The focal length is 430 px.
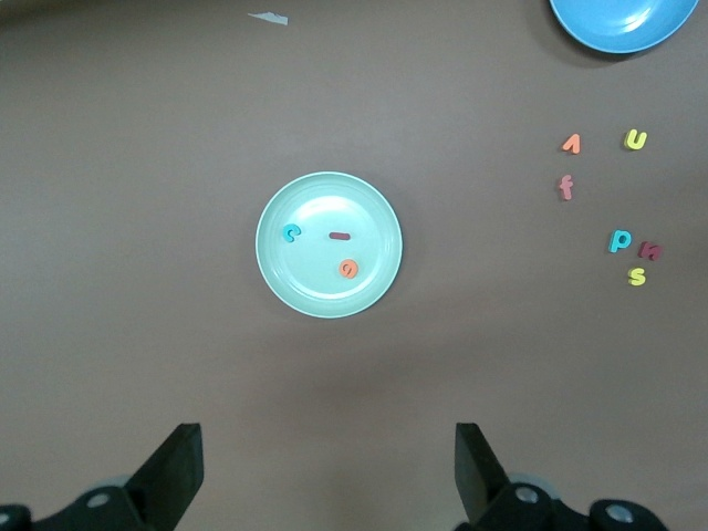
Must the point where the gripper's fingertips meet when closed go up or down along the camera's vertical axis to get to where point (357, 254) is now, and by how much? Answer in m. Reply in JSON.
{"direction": "up", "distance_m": 0.084}

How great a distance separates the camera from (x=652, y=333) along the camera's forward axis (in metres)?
0.609

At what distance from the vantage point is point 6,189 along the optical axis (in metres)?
0.596

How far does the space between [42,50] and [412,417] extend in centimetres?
72.1

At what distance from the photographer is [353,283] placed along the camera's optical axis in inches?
23.60

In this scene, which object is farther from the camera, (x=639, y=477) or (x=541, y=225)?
(x=639, y=477)

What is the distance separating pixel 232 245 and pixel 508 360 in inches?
16.78

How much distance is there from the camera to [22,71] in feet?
1.889

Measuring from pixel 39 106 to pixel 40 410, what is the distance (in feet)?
1.445

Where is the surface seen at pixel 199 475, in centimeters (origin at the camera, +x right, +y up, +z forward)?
(-5.6, -7.3, 15.1)

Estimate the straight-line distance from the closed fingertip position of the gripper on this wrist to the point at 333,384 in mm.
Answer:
473

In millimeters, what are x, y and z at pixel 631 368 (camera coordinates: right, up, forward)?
(397, -143, 616)

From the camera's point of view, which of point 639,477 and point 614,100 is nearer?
point 614,100

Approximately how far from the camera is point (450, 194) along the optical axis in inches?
23.19

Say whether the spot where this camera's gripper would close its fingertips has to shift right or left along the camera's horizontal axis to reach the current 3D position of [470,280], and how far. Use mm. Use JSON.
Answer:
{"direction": "right", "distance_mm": 170}

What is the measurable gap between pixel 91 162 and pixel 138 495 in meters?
0.607

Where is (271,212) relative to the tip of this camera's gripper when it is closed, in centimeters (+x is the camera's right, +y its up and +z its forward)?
(-10.5, 14.0, 41.4)

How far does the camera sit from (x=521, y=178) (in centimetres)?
58.5

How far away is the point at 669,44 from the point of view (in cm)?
55.9

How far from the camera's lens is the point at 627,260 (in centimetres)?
59.7

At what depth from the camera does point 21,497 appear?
65.6cm

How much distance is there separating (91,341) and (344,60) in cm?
53.8

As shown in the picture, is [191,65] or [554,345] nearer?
[191,65]

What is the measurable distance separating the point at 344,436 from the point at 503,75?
0.554 m

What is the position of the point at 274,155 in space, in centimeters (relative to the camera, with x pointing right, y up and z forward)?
(-11.3, 15.7, 58.5)
